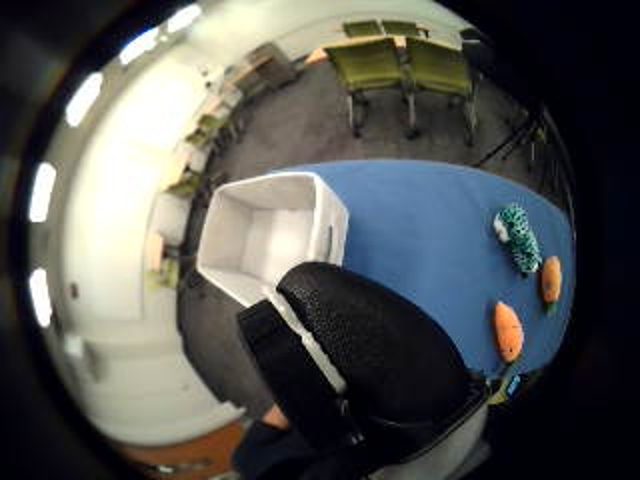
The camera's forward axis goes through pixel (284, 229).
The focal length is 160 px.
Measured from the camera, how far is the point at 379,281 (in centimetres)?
28.4

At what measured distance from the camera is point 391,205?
301mm

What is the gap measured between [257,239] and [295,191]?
22.6 centimetres

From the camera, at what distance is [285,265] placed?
39.1cm

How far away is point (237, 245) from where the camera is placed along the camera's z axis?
483mm

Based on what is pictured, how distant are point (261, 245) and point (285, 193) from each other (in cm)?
19.5

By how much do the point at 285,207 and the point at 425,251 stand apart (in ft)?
1.142

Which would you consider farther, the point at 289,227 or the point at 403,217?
the point at 289,227

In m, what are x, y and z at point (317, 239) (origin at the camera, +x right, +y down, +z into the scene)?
(0.045, 0.013, 0.212)

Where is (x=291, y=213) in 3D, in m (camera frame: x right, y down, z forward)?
(0.019, -0.046, 0.424)

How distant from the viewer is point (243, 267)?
0.488 meters

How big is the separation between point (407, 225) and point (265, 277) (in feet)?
1.225

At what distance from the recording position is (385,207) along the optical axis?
1.009 ft

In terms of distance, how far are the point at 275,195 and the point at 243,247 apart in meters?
0.226

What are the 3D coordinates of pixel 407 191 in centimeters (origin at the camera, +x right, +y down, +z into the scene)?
(27.4, -8.7, 28.4)

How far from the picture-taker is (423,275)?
23.2 centimetres

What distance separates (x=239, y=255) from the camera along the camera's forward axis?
1.598ft

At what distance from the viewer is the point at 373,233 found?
31.3cm

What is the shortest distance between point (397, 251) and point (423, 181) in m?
0.174
